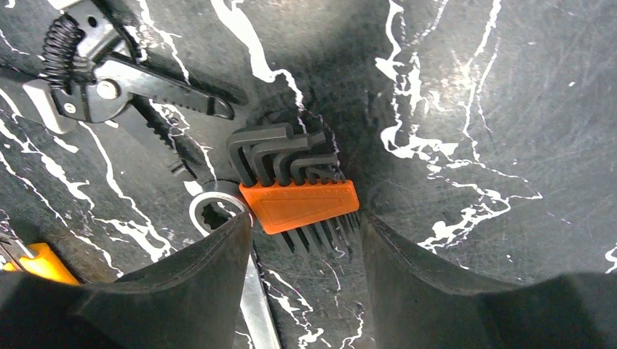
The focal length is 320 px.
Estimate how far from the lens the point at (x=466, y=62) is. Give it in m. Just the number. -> 0.112
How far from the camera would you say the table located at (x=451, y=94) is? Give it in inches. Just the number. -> 4.7
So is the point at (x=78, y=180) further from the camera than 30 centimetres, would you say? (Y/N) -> N
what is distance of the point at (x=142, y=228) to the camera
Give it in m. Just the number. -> 0.180
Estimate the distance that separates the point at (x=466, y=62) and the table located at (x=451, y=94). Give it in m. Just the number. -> 0.012
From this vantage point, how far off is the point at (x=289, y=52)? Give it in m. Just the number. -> 0.117
